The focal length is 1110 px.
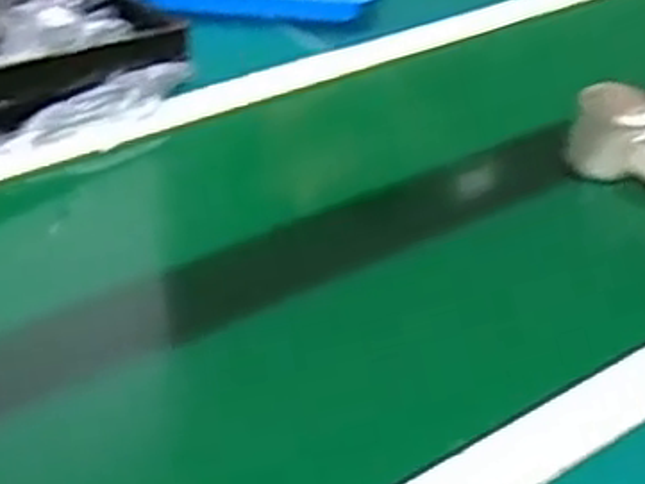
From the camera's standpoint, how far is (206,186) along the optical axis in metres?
1.749

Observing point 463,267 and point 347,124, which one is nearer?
point 463,267

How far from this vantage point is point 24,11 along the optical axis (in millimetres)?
887

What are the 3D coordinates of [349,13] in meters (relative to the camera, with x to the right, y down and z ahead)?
(0.027, -0.230, 1.110)

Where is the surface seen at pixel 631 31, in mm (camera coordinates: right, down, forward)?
(414, -284, 1501)

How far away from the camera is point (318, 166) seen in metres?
1.713

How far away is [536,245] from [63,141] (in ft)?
1.290

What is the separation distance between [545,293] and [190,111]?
331 millimetres

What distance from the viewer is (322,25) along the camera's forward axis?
110.8cm

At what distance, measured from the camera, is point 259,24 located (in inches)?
43.53

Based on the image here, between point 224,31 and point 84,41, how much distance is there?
17.5 centimetres

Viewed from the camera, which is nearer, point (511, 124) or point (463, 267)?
point (463, 267)

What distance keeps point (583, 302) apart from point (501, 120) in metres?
0.739

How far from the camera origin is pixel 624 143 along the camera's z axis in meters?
0.853

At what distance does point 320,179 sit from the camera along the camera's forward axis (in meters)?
1.720

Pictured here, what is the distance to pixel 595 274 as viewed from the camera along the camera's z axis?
898 mm

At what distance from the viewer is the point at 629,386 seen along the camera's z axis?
665mm

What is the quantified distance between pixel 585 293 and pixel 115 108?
0.411m

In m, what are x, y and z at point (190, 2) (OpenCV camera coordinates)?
(-0.132, -0.238, 1.090)

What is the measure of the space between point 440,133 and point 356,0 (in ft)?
1.834
